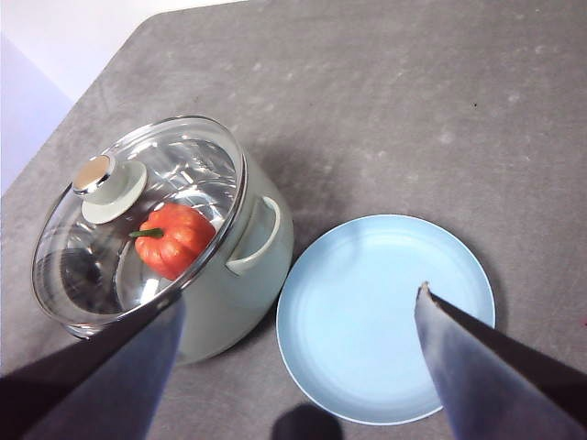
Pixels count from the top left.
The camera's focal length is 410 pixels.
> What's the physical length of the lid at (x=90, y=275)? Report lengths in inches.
Approximately 9.0 in.
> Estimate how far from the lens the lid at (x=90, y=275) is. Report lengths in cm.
I'd estimate 44.0 cm.
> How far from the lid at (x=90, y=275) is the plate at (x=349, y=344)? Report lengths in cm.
Best guess: 28.0 cm.
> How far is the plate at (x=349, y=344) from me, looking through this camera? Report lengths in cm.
Depth: 39.6 cm.
